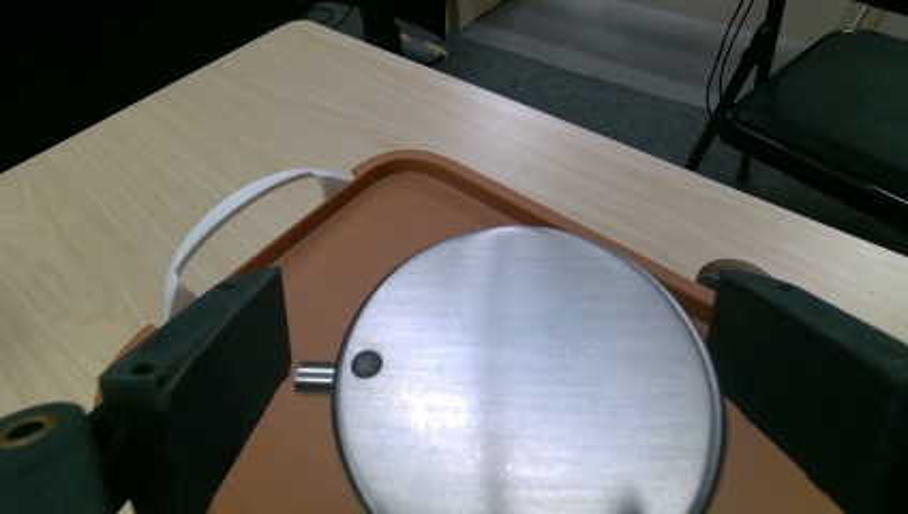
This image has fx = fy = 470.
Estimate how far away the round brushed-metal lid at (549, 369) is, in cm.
5.8
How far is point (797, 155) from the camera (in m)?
0.705
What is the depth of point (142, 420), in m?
0.057
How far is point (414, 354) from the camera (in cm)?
6.4
